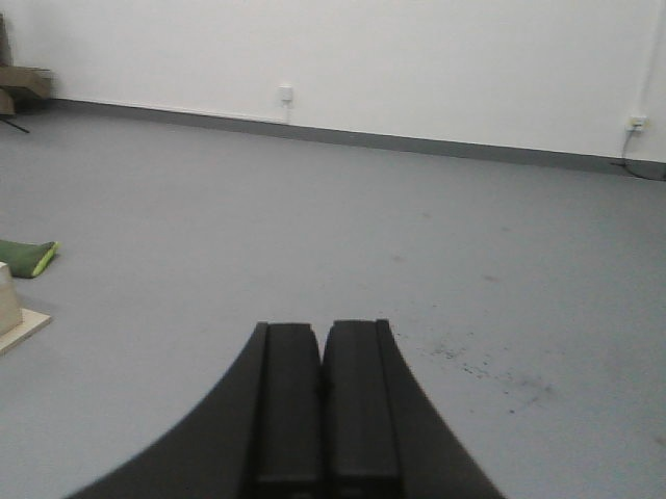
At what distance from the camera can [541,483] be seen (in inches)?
44.85

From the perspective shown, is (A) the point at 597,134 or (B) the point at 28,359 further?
(A) the point at 597,134

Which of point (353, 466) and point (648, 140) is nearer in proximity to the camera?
point (353, 466)

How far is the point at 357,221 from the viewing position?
7.806 feet

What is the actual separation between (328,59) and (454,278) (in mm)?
1937

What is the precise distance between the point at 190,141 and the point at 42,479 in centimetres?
266.8

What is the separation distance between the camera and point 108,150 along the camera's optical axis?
337.1cm

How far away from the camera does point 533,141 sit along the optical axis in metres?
3.061

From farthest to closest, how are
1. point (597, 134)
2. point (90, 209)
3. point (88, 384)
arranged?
point (597, 134) → point (90, 209) → point (88, 384)

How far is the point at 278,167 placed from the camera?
10.026ft

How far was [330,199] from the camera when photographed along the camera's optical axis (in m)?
2.616

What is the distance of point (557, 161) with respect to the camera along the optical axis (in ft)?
10.004

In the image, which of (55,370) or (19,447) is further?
(55,370)

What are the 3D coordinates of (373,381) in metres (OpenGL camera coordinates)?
(0.012, -0.037, -0.121)

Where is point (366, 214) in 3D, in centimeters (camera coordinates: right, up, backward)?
(21.8, 5.3, -245.3)

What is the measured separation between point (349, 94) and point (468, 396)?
7.831ft

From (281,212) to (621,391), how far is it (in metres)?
1.553

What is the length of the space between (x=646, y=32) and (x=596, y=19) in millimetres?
252

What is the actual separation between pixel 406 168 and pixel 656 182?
4.408 feet

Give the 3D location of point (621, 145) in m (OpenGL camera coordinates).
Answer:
(1.677, 0.451, -2.892)

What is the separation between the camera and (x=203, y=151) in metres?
3.365

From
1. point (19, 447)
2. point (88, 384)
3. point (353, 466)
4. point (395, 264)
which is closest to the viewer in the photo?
point (353, 466)

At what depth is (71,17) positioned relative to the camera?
3.914 m
